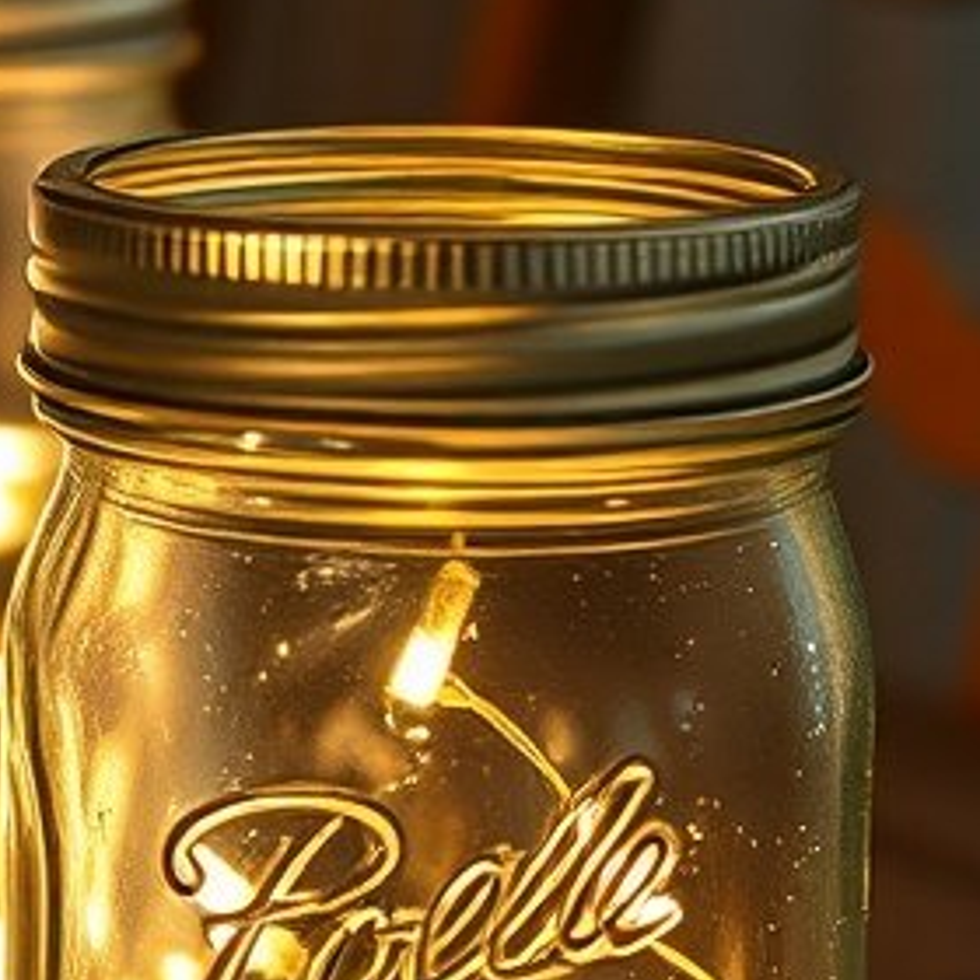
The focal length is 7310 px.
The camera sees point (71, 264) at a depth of 31 inches.
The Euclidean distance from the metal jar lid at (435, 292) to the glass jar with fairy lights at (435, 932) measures 3 inches.
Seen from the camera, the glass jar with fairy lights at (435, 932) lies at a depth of 31 inches.
